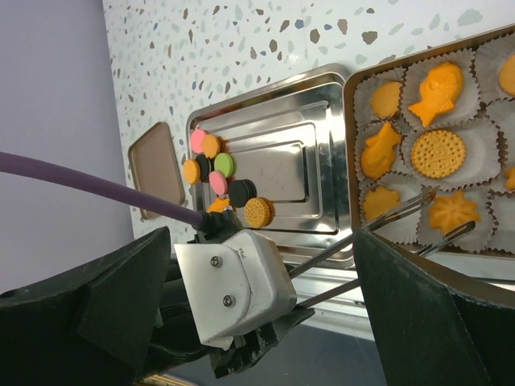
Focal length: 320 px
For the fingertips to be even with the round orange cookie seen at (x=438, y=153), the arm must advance 14.9 cm.
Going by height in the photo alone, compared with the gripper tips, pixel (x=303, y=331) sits lower.
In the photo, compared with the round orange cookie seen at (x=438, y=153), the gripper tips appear lower.
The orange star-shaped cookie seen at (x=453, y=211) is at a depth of 30.1 cm.
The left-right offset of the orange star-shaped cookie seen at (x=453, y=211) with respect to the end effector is 18.3 cm to the right.
